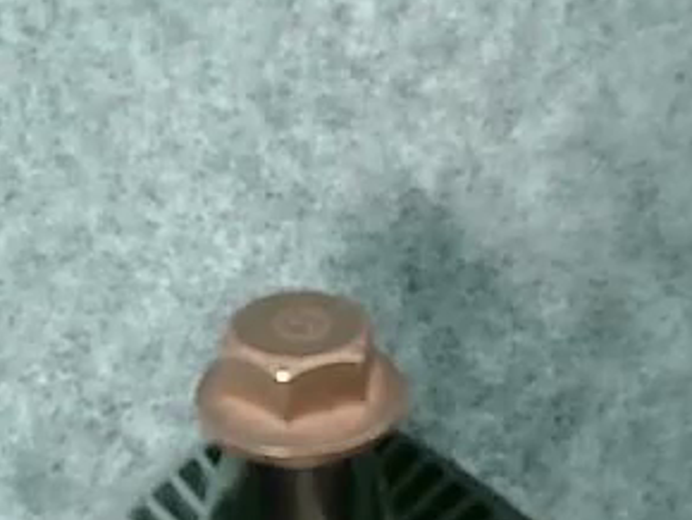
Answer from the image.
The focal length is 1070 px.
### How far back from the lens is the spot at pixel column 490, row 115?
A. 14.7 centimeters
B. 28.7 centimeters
A

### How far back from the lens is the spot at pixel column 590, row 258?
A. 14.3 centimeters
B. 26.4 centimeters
A

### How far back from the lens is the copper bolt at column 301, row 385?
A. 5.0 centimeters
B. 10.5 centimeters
B

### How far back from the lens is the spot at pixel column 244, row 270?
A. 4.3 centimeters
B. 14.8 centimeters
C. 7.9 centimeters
B

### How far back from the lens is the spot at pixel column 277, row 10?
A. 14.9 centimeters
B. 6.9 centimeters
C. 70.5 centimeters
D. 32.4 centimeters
A

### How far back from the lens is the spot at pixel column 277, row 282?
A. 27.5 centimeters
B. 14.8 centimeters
B

